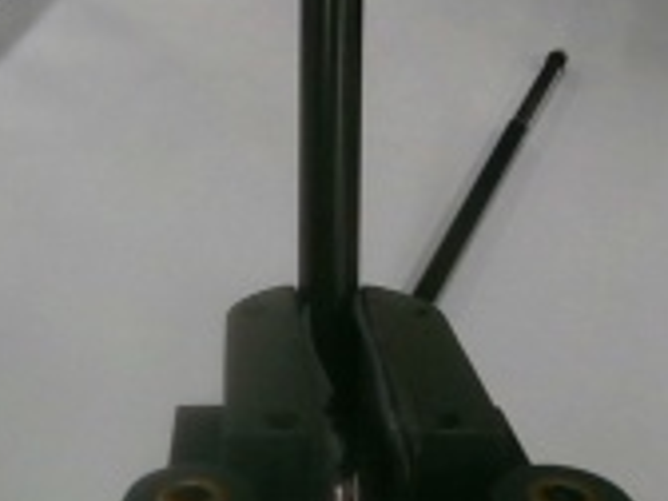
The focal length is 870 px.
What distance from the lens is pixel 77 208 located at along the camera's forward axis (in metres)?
0.249

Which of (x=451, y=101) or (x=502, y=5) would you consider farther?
(x=502, y=5)

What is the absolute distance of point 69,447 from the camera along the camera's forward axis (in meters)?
0.200

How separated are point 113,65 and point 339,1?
226 mm

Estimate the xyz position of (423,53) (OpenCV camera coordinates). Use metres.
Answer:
(0.032, -0.073, 0.334)

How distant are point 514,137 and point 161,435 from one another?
0.539 feet

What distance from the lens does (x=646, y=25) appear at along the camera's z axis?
14.85 inches

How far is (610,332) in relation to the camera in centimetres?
26.3

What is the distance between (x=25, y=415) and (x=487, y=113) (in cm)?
19.4

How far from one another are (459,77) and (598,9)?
0.089 m

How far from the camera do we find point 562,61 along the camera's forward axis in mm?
339

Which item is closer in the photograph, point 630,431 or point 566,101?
point 630,431

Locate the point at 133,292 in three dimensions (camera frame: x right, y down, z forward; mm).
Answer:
(-56, 12, 234)

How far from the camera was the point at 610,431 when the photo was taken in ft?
0.785

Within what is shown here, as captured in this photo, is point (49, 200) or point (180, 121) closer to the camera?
point (49, 200)

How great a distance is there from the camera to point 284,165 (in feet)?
0.917

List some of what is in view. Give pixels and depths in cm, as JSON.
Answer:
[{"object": "thin black brush", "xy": [328, 69], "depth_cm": 8.5}]

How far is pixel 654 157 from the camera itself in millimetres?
322
